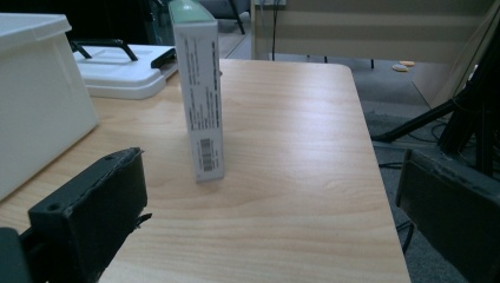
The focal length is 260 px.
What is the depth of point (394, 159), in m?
1.189
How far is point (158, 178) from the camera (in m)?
0.251
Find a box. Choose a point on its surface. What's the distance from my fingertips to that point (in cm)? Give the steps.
Where the fingertips would meet: at (269, 156), depth ~ 11.2 cm
Box: at (199, 89), depth ~ 19.2 cm
Ahead = object depth - fingertip depth = 19.2 - 11.2 = 8.0 cm
Right of the fingertips ~ -4.6 cm
Down from the fingertips ~ -4.6 cm
Distance = sqrt(ahead**2 + right**2 + down**2) = sqrt(8.0**2 + (-4.6)**2 + (-4.6)**2) = 10.3 cm
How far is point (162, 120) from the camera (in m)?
0.336
